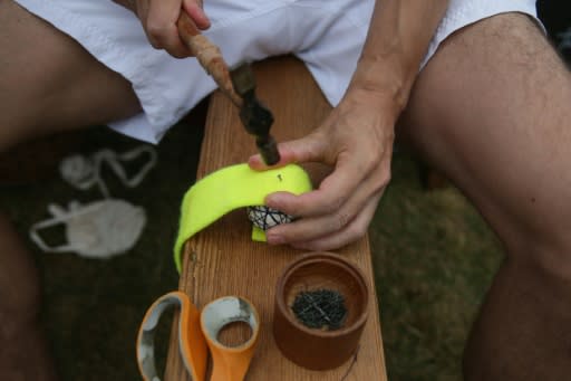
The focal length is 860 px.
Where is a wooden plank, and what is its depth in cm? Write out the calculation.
Location: (261, 260)
Edges: (254, 66), (279, 379)
Apparent span = √((279 - 254)² + (379 - 66)²) = 314 px
Actual span ≈ 34.4 cm
Distance from the camera = focal length × actual span / apparent span = 860 × 34.4 / 314 = 94.2 cm
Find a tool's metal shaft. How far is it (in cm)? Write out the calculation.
Location: (254, 114)
Edges: (238, 66), (272, 164)
Apparent span = √((272 - 238)² + (164 - 66)²) = 104 px
Actual span ≈ 9.5 cm
Distance from the camera = focal length × actual span / apparent span = 860 × 9.5 / 104 = 78.6 cm
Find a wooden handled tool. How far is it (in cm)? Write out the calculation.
Location: (233, 87)
Edges: (181, 11), (279, 160)
Apparent span = √((279 - 181)² + (160 - 11)²) = 178 px
Actual span ≈ 16.8 cm
Distance from the camera = focal length × actual span / apparent span = 860 × 16.8 / 178 = 81.2 cm
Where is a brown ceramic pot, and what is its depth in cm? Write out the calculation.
Location: (315, 339)
Edges: (311, 369), (328, 253)
Apparent span = √((328 - 311)² + (369 - 253)²) = 117 px
Actual span ≈ 11.6 cm
Distance from the camera = focal length × actual span / apparent span = 860 × 11.6 / 117 = 85.3 cm
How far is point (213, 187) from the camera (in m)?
0.914
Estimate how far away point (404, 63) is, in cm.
97.4
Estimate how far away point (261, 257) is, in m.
0.937
